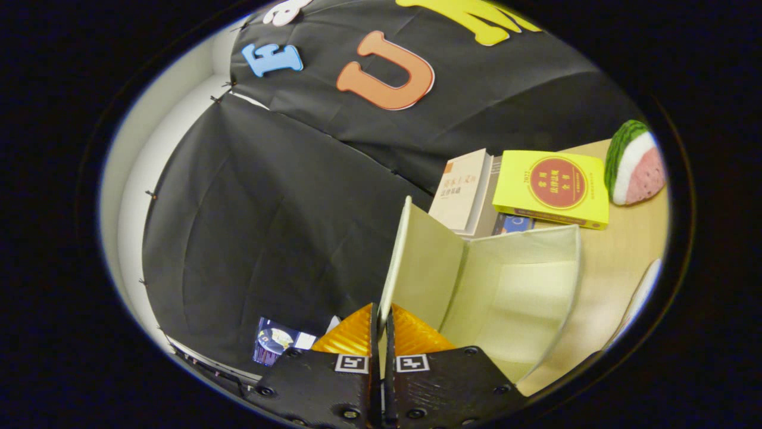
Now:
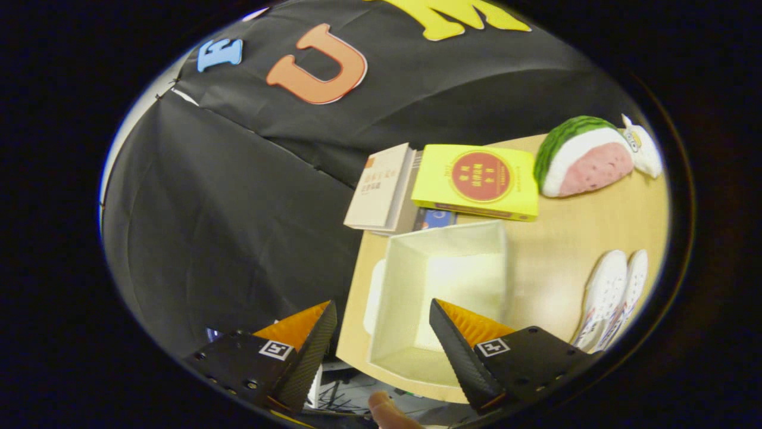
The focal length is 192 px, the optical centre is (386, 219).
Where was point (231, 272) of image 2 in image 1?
[299, 267]
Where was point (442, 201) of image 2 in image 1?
[521, 207]
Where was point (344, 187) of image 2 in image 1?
[420, 192]
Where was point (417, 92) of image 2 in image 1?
[486, 97]
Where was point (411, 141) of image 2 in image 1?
[488, 147]
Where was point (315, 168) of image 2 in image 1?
[393, 173]
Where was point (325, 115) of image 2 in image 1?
[400, 121]
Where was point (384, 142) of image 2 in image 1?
[461, 147]
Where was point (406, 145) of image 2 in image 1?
[483, 151]
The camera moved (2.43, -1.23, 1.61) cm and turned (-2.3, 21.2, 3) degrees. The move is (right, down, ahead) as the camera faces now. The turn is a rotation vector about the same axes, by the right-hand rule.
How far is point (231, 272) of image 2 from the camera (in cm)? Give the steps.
Same point in image 1: (299, 267)
Lens distortion: too large to triangulate
Estimated depth ≈ 56.8 cm
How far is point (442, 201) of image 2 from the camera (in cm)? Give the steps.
Same point in image 1: (521, 207)
Lens distortion: too large to triangulate
Estimated depth ≈ 36.8 cm
